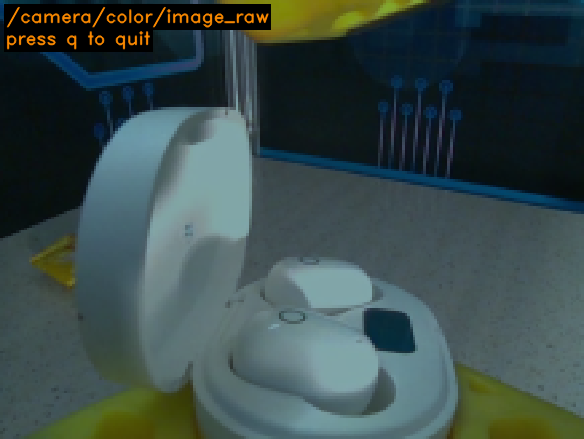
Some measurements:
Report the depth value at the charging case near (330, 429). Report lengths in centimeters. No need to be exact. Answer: 6
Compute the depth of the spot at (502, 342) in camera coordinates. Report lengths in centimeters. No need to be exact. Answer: 36
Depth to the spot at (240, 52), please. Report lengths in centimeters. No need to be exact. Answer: 80
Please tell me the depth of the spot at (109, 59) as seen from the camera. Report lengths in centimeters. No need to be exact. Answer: 62
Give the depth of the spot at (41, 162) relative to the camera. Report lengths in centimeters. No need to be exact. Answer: 57
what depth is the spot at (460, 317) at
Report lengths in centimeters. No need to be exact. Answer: 39
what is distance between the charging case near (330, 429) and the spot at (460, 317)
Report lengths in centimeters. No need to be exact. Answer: 37
